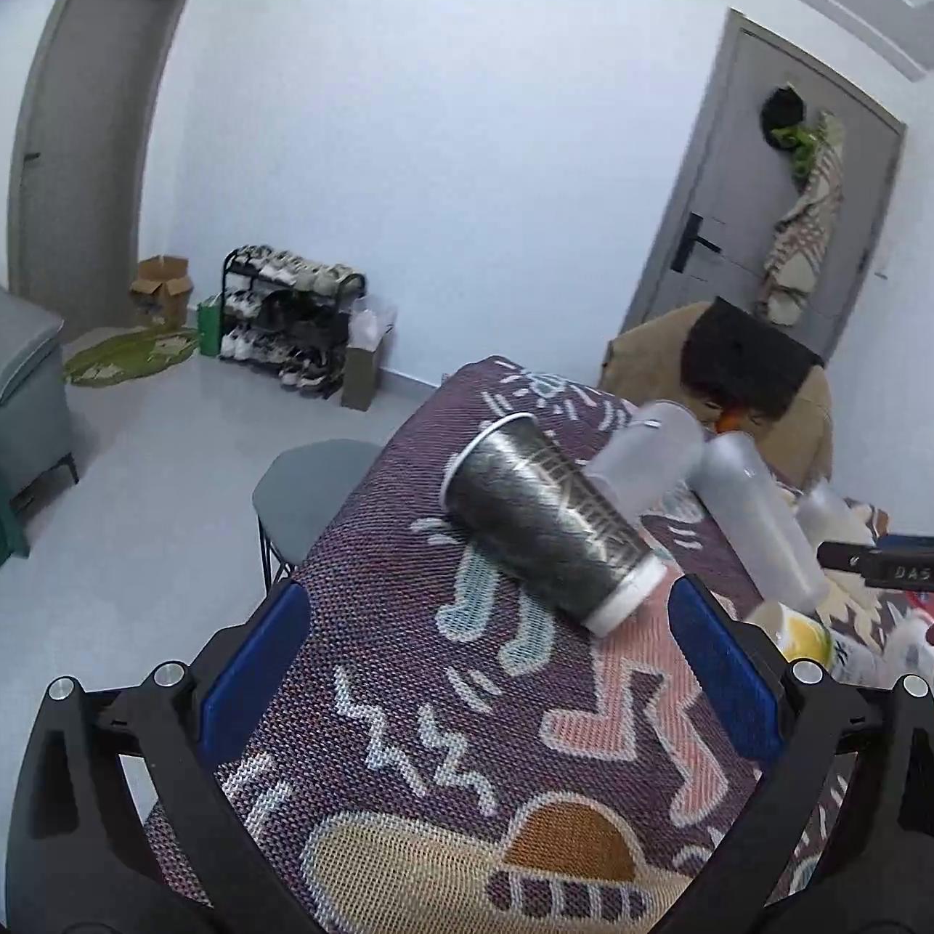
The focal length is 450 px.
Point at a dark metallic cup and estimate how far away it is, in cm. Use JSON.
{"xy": [549, 524], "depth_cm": 25.4}
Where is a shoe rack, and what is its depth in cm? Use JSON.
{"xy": [291, 317], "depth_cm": 166.5}
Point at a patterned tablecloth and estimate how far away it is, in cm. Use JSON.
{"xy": [415, 716], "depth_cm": 19.1}
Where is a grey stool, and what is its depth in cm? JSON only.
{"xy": [313, 491], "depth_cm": 79.2}
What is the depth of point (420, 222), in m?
1.572
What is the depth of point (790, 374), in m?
0.818
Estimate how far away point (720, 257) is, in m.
1.402
